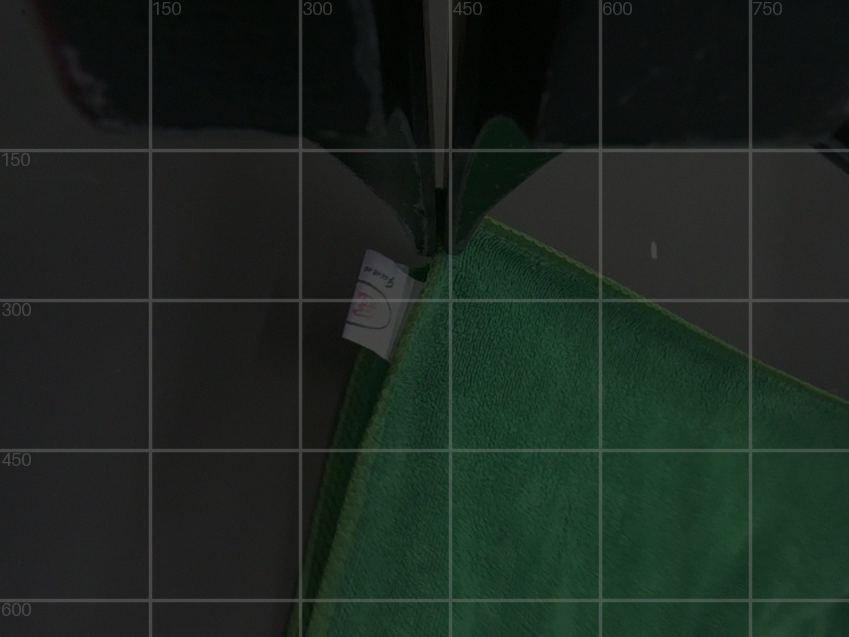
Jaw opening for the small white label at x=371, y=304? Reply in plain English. Around 18 millimeters, I'd say.
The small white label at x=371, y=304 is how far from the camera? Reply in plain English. Approximately 147 millimeters.
